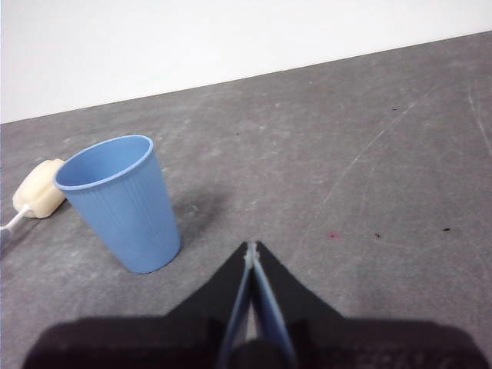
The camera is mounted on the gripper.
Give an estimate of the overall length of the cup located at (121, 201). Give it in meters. About 0.122 meters, I think.
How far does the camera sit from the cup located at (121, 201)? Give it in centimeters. Depth: 26.4 centimeters.
